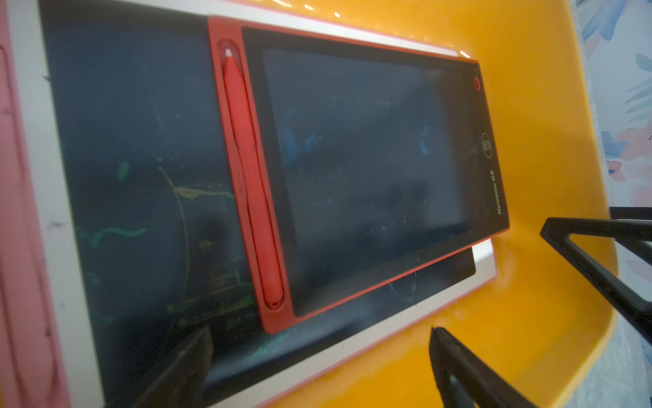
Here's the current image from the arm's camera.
Query: For the log: distance between the spot at pixel (577, 158) and the spot at pixel (206, 114)? Answer in inches.
Result: Around 9.9 in, point to point.
Query: Going by depth from the camera, is the spot at pixel (577, 158) the nearer one relative to the spot at pixel (407, 273)? Write 1 for yes and 0 for no.
Result: 0
Query: What's the camera-distance offset of the spot at pixel (356, 213) beyond the spot at pixel (206, 114)? Answer in inches.
Result: Roughly 1.1 in.
